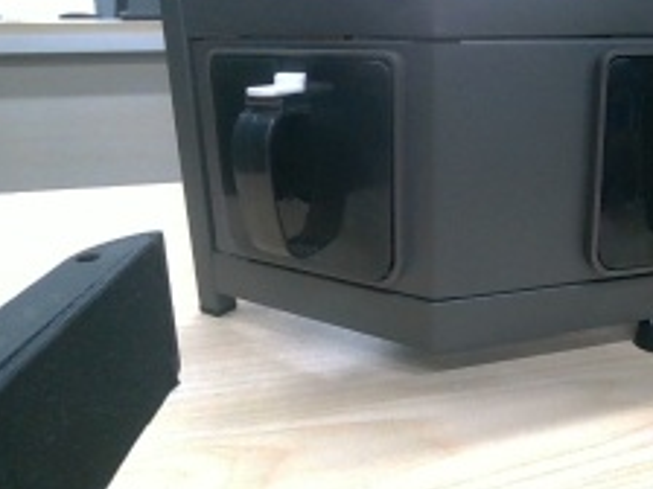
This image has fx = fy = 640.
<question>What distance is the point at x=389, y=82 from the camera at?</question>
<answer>approx. 6.7 in</answer>
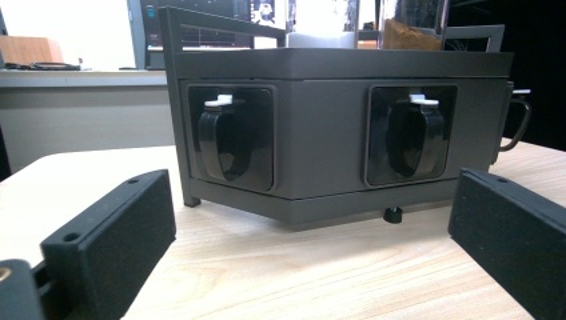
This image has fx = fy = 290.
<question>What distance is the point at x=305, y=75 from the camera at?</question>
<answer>approx. 6.6 in</answer>
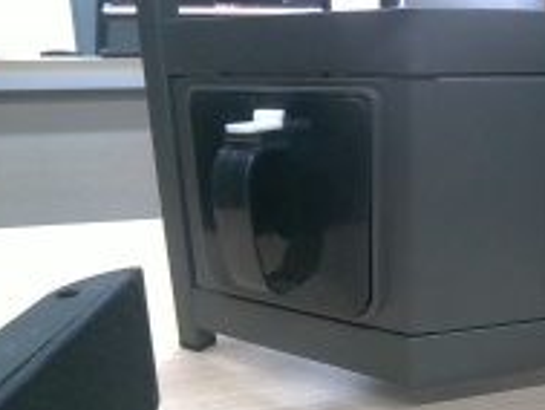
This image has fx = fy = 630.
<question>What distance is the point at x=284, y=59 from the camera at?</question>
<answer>approx. 7.5 in</answer>
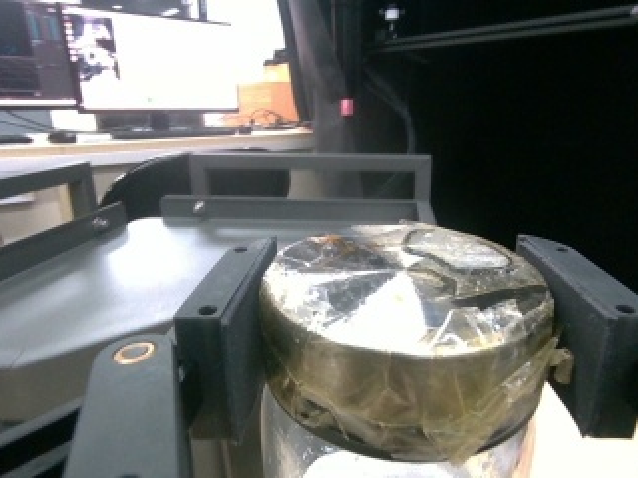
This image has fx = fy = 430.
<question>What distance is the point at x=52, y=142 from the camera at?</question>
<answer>approx. 56.4 in</answer>
